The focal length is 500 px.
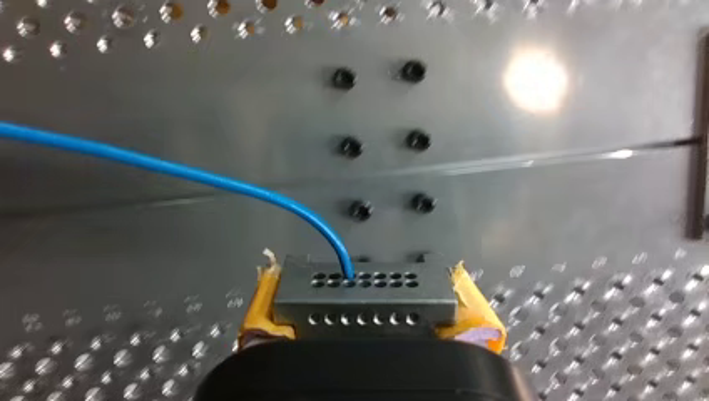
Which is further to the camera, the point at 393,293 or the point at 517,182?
the point at 517,182

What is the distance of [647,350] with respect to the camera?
26.1 cm

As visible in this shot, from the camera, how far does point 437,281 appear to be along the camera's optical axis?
11.9 cm

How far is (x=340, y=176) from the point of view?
0.231m

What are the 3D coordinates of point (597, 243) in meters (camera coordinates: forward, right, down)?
(0.244, 0.116, 0.014)

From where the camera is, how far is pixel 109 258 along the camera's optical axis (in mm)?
239

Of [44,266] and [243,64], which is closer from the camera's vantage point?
[243,64]

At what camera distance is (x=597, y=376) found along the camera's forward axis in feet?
0.875

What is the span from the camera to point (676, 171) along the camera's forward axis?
9.23 inches

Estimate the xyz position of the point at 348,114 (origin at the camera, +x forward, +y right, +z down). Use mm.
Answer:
(223, -4, -44)

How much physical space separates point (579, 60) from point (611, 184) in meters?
0.059

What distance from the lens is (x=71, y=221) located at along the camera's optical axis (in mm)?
234

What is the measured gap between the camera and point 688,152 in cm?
23.2

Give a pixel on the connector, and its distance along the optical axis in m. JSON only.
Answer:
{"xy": [365, 289], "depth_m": 0.116}

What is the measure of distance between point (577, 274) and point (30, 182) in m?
0.260

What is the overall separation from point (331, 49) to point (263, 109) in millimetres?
40

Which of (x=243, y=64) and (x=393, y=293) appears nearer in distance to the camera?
(x=393, y=293)

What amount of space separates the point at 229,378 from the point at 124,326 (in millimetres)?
198
